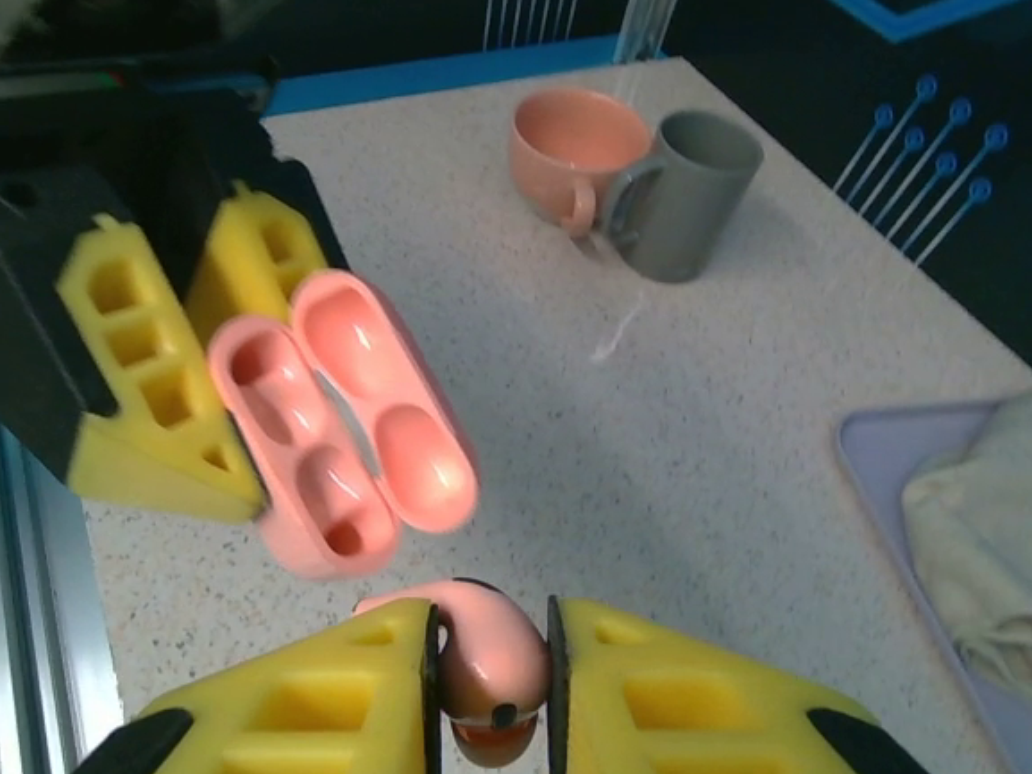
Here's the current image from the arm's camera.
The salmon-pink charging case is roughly 1.5 in across.
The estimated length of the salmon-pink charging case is 2.2 in.
